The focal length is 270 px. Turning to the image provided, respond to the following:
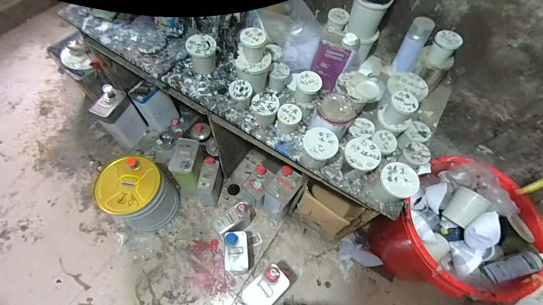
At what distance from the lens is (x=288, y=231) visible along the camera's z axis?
132.8 cm

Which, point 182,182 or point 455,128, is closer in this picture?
point 455,128

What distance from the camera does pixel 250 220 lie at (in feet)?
4.324

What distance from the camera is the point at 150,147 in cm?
146.8

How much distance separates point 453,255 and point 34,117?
6.532 ft

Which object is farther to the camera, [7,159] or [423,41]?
[7,159]

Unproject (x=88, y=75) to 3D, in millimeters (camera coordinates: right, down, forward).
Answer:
(-856, -360, 1245)

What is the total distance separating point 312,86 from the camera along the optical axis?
0.723 meters

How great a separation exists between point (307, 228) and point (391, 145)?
737 millimetres

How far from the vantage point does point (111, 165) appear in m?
1.065

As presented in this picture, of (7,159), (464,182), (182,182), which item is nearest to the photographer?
(464,182)

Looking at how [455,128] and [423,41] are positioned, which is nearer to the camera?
[423,41]

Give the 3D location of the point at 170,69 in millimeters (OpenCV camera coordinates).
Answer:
(-329, -271, 863)

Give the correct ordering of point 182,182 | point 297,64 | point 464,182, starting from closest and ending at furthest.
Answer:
point 297,64
point 464,182
point 182,182

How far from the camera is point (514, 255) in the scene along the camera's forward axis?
2.767ft

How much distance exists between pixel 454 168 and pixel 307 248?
28.16 inches

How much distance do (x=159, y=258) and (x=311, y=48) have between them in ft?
3.714

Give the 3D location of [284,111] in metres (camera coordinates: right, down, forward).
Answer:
(0.037, -0.116, 0.755)

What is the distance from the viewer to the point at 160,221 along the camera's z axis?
4.255ft

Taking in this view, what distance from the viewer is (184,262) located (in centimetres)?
123.8

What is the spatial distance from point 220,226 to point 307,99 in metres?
0.686

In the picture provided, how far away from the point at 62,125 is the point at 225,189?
36.82 inches

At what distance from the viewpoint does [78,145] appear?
1.396 meters
